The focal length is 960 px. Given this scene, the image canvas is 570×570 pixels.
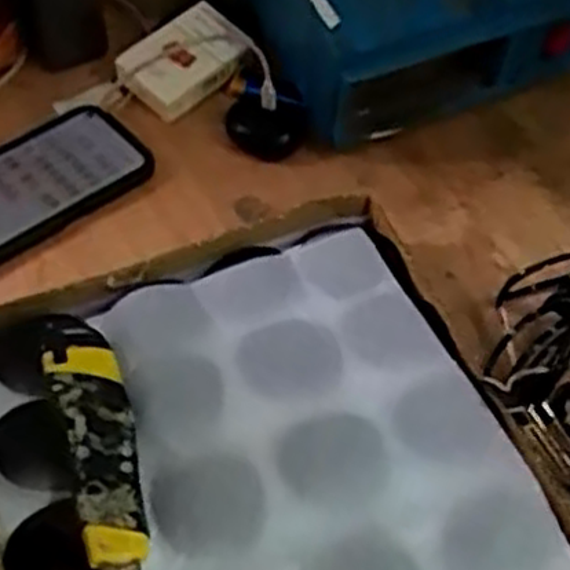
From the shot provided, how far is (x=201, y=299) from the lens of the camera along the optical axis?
0.576 meters

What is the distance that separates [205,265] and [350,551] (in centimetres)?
20.9

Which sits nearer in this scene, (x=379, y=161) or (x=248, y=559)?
(x=248, y=559)

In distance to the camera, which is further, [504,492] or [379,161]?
[379,161]

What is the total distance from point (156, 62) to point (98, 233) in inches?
5.70

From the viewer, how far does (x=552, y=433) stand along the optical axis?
533 millimetres

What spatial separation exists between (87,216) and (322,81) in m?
0.186

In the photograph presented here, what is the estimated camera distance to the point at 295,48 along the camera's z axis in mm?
702

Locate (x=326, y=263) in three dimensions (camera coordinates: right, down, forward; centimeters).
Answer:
(2.6, -1.3, 59.5)

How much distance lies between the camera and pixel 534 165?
71.5 centimetres

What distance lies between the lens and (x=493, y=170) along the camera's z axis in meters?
0.700

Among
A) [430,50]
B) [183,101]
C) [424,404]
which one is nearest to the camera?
[424,404]

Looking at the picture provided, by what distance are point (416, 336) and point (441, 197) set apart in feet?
0.543

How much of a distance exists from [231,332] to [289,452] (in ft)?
0.281

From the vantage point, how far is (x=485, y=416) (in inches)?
20.51

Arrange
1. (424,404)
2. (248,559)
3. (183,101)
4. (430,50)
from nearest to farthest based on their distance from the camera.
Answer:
(248,559)
(424,404)
(430,50)
(183,101)

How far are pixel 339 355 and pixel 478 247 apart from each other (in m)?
0.151

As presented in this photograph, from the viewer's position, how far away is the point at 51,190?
0.672 m

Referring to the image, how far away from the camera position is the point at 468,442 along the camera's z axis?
51.2cm

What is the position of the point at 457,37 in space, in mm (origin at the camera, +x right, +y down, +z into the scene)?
(117, -166, 657)

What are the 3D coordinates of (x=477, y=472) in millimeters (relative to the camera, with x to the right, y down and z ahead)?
(102, 100, 501)

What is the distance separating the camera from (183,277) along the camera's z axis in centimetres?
59.4
